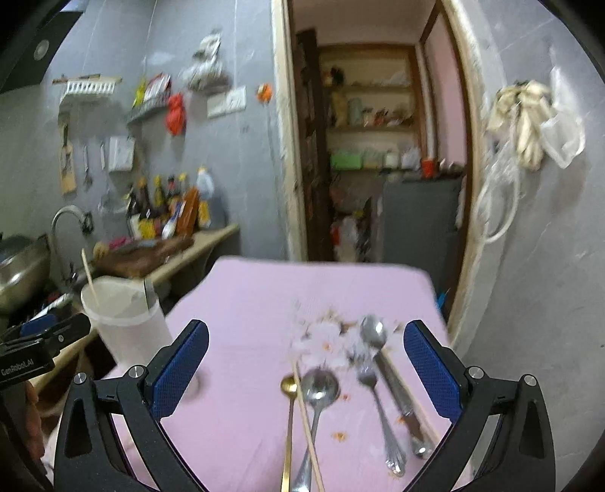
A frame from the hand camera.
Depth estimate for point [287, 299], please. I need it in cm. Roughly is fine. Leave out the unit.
42
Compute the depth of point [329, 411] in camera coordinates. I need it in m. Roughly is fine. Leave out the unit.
0.21
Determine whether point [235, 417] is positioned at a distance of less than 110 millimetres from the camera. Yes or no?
No
